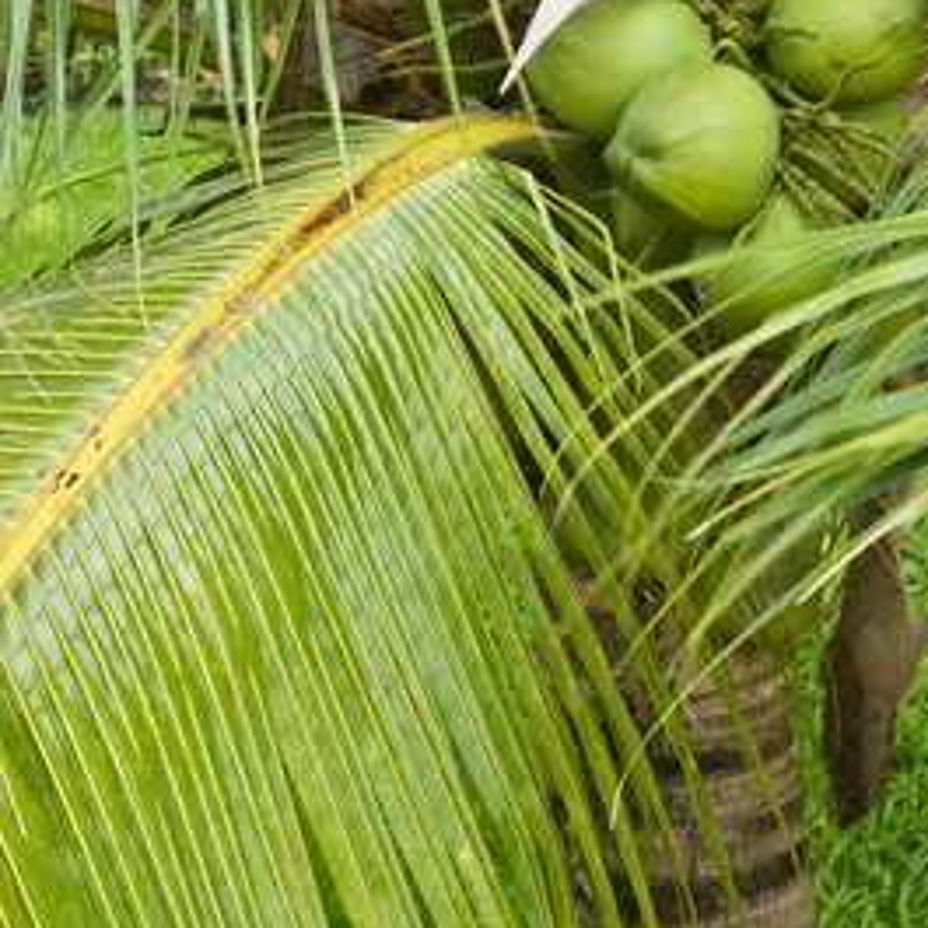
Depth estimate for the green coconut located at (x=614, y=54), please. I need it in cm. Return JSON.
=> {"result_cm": 412}
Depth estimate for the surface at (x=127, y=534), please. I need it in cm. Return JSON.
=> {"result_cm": 363}
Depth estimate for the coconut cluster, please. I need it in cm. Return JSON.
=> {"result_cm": 414}
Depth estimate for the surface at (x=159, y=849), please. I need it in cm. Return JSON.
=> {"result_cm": 351}
